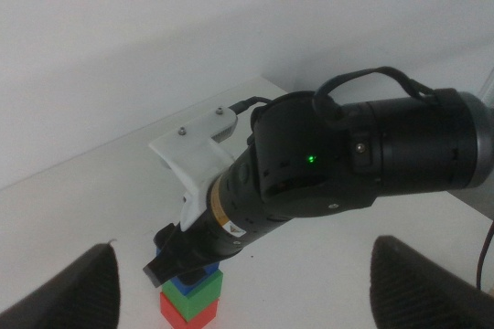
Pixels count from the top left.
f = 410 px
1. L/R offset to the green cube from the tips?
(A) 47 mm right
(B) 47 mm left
(B)
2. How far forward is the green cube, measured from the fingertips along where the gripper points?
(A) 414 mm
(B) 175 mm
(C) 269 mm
(C)
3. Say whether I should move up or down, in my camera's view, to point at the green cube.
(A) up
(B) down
(B)
